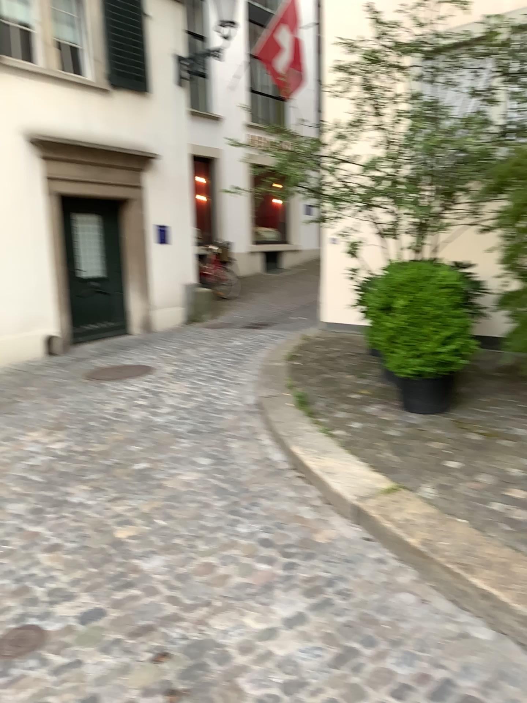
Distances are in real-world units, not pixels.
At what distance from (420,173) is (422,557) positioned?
2.30 m

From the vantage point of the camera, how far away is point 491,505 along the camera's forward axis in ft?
9.30

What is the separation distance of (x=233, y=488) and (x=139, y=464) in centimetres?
72

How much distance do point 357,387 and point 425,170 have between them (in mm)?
1896

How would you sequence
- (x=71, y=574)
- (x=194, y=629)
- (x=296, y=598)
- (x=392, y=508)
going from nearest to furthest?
(x=194, y=629) → (x=296, y=598) → (x=71, y=574) → (x=392, y=508)

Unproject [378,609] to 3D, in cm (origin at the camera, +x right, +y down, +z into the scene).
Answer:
(45, 103, 232)

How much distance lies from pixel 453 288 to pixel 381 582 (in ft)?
7.44

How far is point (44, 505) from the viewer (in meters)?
3.23

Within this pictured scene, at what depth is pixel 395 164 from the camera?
12.0ft

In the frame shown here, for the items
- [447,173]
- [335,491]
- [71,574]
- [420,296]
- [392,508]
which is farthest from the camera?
[420,296]

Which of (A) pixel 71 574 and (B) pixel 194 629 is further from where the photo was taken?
(A) pixel 71 574

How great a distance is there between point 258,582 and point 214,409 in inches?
97.0

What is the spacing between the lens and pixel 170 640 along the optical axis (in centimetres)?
215

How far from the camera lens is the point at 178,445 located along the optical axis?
409cm

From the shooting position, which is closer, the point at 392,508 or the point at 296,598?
the point at 296,598

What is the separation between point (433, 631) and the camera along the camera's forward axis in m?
2.20

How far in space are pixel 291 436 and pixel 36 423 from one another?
2087 mm

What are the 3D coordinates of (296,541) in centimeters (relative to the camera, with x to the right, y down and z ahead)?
(15, 92, 282)

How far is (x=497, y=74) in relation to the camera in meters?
4.12

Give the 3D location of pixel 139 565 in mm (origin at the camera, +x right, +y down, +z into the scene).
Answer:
(-556, 965, 2617)

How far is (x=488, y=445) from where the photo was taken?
358 centimetres

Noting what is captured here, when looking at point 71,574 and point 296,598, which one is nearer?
point 296,598

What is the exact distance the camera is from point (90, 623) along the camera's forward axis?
2.25 m
